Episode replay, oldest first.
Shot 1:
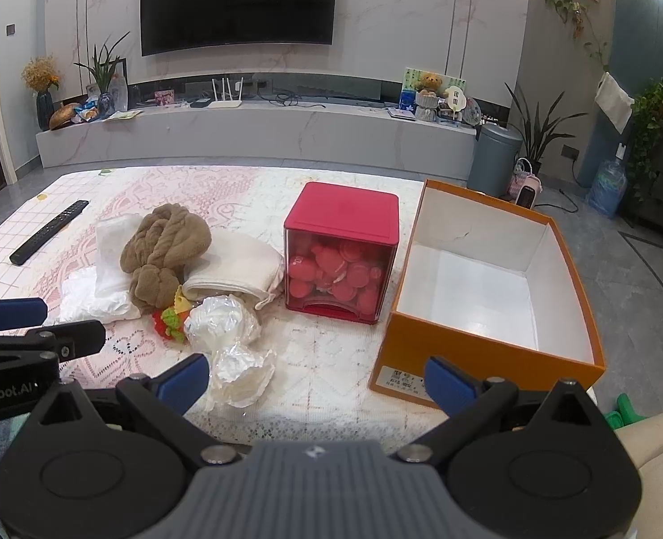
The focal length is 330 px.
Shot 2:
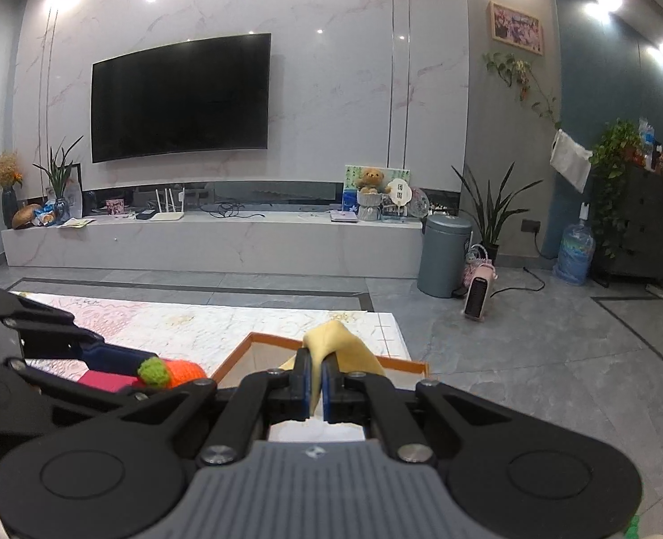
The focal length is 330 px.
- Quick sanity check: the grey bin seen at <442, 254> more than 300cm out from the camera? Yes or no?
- no
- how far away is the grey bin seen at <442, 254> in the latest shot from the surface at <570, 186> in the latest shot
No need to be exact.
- around 130cm
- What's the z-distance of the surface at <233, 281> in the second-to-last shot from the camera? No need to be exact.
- around 33cm
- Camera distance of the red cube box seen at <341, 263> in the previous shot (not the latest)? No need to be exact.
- around 35cm
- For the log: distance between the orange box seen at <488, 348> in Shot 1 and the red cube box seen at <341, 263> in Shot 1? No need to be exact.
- around 17cm
